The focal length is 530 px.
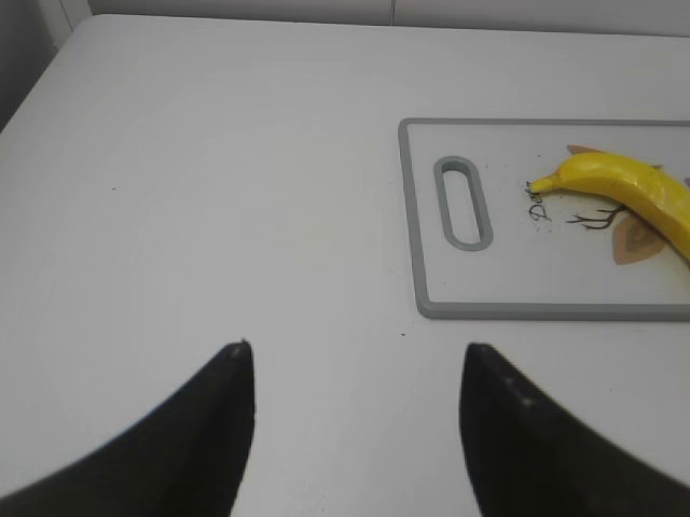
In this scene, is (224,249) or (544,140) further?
(544,140)

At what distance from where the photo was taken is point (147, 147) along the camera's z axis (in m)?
0.503

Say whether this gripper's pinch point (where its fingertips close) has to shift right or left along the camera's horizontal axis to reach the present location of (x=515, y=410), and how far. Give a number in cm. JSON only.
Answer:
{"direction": "right", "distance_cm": 2.6}

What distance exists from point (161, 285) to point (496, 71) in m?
0.425

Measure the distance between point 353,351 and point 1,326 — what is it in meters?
0.249

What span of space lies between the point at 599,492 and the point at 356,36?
2.089 ft

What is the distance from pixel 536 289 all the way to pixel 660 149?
224 millimetres

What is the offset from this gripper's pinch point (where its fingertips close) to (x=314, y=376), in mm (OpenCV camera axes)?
(-25, 58, 239)

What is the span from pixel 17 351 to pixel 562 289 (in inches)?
15.44

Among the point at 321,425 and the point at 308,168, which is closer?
the point at 321,425

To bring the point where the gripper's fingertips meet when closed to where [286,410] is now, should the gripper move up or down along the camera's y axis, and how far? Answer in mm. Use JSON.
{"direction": "down", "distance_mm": 76}

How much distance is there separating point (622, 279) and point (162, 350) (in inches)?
13.58

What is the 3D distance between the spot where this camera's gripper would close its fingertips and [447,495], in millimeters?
232

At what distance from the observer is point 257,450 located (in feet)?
1.073

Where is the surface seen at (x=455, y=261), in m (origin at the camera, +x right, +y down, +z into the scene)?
(0.085, 0.014, 0.417)

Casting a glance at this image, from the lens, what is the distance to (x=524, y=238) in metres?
0.433

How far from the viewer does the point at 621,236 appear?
1.432ft

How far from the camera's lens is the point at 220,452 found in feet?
0.304

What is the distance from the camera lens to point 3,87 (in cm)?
59.8

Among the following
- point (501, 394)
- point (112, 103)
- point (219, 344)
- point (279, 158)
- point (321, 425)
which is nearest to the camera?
point (501, 394)

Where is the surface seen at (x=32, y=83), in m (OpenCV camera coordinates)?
(-0.382, -0.193, 0.647)

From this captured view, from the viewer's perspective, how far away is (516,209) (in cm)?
45.3

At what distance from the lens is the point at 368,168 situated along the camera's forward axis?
490mm

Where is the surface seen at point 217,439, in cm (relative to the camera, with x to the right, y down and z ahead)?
(-2.2, 3.3, 9.0)

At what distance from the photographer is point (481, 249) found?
42.5 cm

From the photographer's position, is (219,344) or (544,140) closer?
(219,344)

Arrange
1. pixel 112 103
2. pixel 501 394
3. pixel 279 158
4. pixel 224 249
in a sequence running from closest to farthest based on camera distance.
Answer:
pixel 501 394
pixel 224 249
pixel 279 158
pixel 112 103
